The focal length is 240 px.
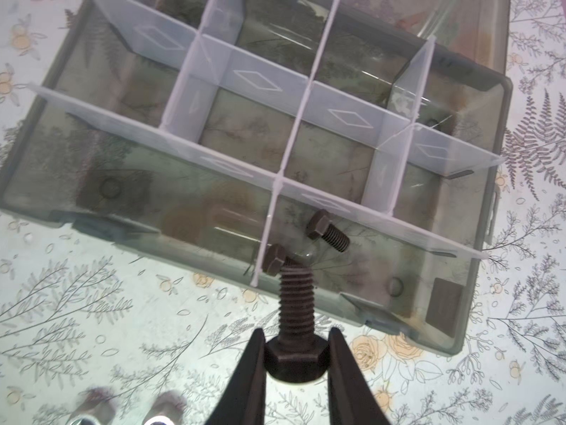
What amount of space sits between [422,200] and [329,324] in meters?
0.13

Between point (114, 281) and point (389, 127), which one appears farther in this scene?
point (114, 281)

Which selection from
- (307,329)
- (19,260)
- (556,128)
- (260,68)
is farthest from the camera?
(556,128)

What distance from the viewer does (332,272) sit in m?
0.20

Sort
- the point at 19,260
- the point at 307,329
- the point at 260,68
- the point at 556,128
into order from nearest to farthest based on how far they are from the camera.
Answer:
the point at 307,329, the point at 260,68, the point at 19,260, the point at 556,128

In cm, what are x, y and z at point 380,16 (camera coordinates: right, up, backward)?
(9.6, 17.8, -22.4)

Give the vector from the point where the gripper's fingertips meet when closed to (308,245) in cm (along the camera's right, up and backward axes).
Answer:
(1.5, 2.3, -10.4)

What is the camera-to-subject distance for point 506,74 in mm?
227

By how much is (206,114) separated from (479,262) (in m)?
0.23

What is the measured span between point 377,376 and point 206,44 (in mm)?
265

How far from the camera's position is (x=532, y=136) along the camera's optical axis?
0.22m

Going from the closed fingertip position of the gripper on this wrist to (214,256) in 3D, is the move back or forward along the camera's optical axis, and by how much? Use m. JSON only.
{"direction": "forward", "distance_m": 0.100}

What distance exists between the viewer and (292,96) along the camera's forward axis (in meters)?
0.18

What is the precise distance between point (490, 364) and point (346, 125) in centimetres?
23.5

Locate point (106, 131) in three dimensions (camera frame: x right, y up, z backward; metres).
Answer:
(-0.137, 0.060, -0.195)

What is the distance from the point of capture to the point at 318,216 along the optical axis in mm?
182

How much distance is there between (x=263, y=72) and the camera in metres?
0.16

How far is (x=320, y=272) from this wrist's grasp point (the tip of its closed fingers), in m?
0.11

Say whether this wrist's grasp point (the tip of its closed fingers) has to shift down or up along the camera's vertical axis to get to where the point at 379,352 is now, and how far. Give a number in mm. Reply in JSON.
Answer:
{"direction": "down", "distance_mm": 61}

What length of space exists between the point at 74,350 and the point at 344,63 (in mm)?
307

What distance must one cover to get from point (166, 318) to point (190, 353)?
0.102ft

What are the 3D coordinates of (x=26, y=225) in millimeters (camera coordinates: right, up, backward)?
(-191, -9, -191)

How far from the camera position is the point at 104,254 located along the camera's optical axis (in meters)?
0.19

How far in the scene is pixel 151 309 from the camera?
0.19 meters

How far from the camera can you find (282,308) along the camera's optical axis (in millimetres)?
87

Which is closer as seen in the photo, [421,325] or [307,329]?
[307,329]

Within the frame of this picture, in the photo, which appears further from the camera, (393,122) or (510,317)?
(510,317)
